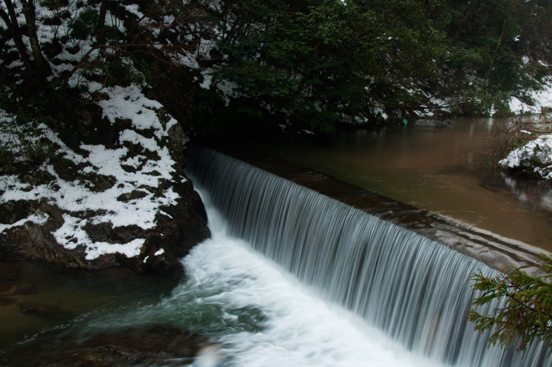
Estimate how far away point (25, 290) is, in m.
6.039
